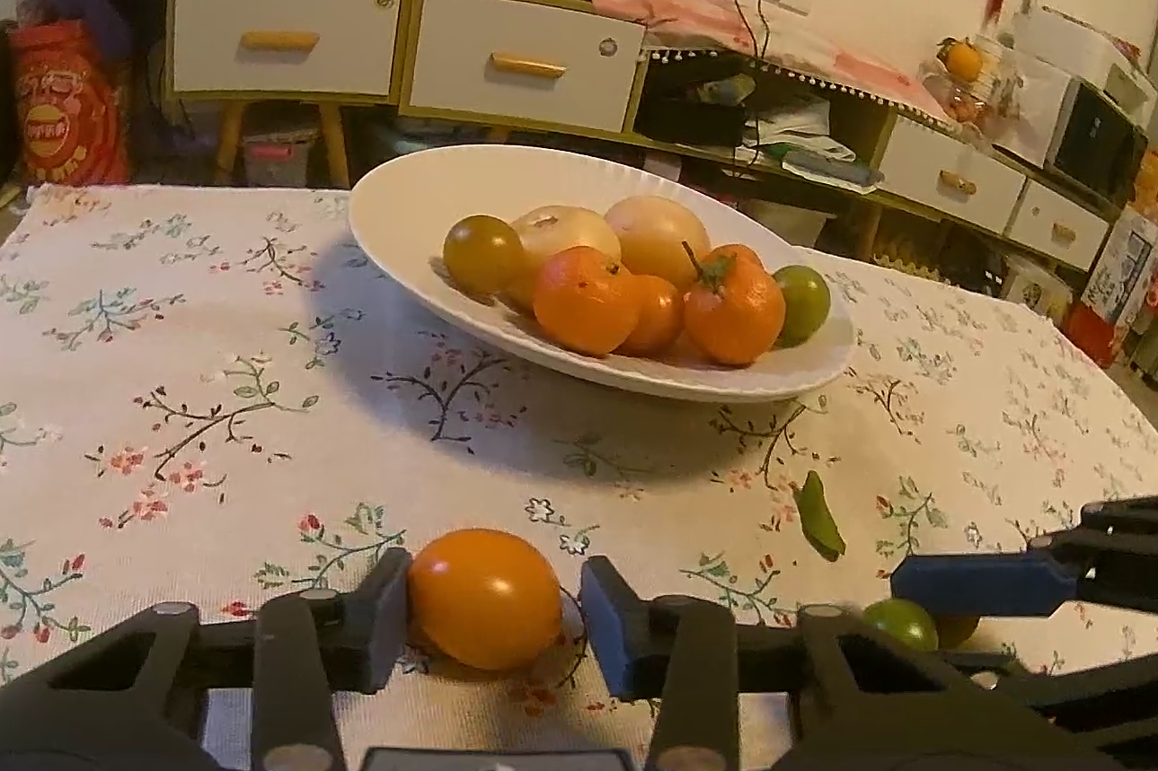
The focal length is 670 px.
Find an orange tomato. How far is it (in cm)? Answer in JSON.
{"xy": [483, 595], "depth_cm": 13.9}
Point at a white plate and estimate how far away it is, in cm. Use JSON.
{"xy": [414, 198], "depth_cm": 27.8}
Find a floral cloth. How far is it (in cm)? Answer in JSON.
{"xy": [174, 393], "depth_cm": 20.2}
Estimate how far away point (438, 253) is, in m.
0.26
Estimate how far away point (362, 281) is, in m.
0.27
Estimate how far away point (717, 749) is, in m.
0.06
